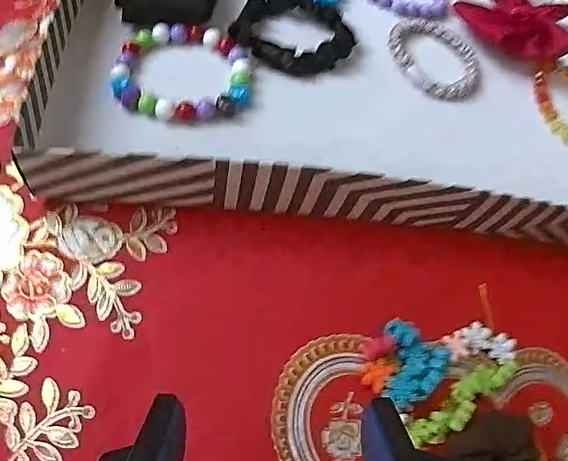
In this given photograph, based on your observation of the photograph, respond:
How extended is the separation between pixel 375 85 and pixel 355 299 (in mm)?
119

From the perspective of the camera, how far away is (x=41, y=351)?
170mm

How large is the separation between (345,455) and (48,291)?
129mm

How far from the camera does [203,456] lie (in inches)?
6.39

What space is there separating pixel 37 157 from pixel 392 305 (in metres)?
0.149

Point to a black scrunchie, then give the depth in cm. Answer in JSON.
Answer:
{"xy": [294, 33], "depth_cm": 26.3}

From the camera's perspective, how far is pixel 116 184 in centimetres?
18.3

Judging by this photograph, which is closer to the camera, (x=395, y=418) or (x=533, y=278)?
(x=395, y=418)

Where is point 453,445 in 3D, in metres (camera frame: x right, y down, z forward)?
(0.063, 0.078, 0.166)

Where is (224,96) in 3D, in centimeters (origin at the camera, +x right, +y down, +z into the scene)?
(-2.6, -6.1, 22.2)

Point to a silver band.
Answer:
(433,63)

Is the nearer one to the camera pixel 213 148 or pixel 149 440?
pixel 149 440

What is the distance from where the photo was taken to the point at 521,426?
17.1cm

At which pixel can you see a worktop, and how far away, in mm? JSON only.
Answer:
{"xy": [245, 281], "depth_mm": 195}

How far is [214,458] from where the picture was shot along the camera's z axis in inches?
6.41

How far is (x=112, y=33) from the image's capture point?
242 millimetres

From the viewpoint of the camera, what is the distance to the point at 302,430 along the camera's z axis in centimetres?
17.2

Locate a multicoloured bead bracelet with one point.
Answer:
(181,71)

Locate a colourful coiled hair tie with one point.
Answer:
[429, 375]

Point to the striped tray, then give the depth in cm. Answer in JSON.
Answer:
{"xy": [131, 179], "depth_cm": 18.0}

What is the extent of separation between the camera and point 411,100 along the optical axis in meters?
0.254

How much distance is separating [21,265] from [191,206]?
0.074 meters

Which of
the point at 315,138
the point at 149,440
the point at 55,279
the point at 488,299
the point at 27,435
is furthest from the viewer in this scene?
the point at 315,138
